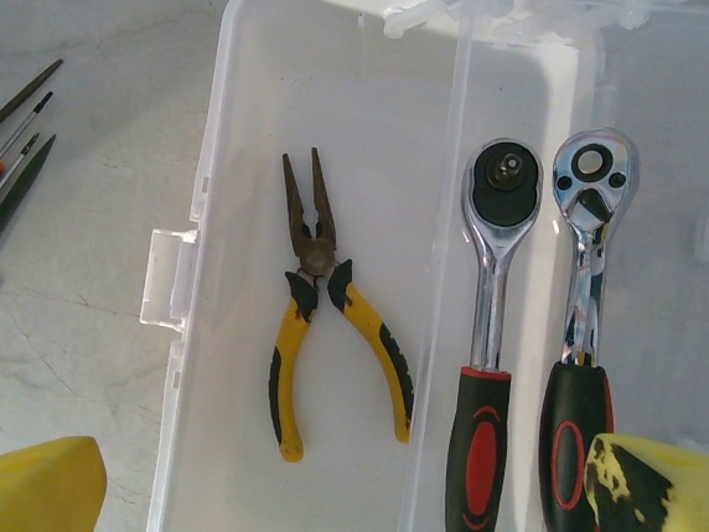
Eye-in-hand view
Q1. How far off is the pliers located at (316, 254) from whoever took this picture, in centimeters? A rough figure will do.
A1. About 25 centimeters.

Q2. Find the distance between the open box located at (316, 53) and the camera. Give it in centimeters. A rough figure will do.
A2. About 27 centimeters.

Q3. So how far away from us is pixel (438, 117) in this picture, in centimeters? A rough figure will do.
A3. About 27 centimeters.

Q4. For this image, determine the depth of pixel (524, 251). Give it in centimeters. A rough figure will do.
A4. About 26 centimeters.

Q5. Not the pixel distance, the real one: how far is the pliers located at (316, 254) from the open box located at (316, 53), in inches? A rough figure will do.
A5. About 4 inches.

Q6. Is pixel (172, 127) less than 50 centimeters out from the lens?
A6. Yes.

